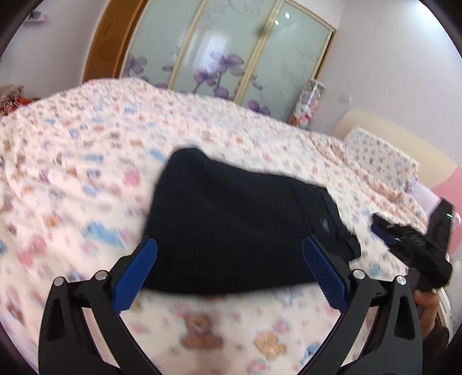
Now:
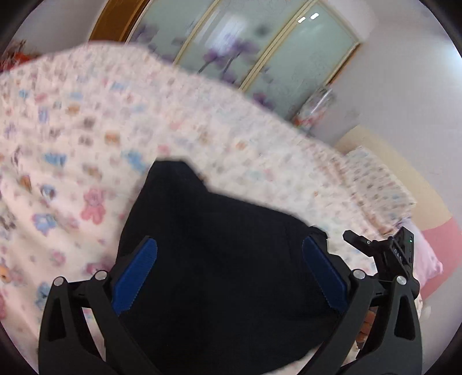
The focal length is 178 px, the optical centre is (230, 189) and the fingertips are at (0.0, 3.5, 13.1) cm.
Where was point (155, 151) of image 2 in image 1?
[171, 148]
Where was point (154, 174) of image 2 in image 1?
[174, 157]
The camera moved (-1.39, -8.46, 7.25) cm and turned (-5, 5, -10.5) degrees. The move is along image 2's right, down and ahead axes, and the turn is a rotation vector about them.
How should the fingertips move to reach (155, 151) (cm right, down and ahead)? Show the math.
Same point in image 1: (171, 148)
Lens distortion: small
Without the rotation = (171, 148) rotated by (5, -5, 10.5) degrees = (162, 117)
Disparity in y = 117 - 151 = -34 px
Pixels from centre = 117 - 189 = -72 px
Depth = (focal length · move down - pixels from centre · move ahead) / disparity = (178 · (-8.46) - (-72) · 7.25) / (-34) = (-1505.88 - (-522)) / (-34) = -983.88 / (-34) = 28.9 cm
Right of the camera ≈ -13.4 cm
Down from the camera ≈ -6.8 cm
From the fingertips = (right, down, depth) - fingertips = (-13.4, -6.8, 28.9) - (0.0, 3.5, 13.1) = (-13.4, -10.3, 15.8) cm
Would the fingertips close on that exact spot? no
